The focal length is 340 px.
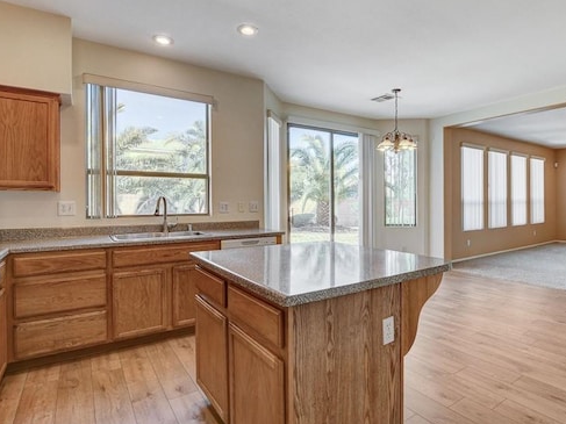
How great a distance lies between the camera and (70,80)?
9.49ft

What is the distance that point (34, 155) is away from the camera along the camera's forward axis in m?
2.84

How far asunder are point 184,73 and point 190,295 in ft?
7.55

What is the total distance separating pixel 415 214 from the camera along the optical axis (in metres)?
6.20

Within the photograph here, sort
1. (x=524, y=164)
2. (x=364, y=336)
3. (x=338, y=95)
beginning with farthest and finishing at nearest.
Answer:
(x=524, y=164)
(x=338, y=95)
(x=364, y=336)

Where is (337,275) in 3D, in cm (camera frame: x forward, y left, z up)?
(151, -25, -28)

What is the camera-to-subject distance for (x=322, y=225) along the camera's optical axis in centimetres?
569

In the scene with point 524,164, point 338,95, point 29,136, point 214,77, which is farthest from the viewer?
point 524,164

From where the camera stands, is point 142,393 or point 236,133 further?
point 236,133

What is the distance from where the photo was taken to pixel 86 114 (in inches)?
127

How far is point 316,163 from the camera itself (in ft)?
18.4

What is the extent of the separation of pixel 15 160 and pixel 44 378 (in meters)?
1.63

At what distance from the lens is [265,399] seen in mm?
1445

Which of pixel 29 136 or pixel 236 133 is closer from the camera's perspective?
pixel 29 136

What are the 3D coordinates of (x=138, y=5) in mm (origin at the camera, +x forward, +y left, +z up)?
(2647, 1097, 1588)

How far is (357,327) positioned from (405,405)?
1041mm

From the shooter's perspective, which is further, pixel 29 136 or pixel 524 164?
pixel 524 164

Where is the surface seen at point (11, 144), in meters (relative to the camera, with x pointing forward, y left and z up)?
(2.76, 2.08, 0.52)

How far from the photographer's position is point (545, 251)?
7636mm

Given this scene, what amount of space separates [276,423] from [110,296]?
6.65 ft

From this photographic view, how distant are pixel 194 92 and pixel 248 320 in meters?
2.94

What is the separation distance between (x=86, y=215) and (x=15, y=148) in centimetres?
77

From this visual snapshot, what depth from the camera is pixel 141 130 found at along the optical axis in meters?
3.54
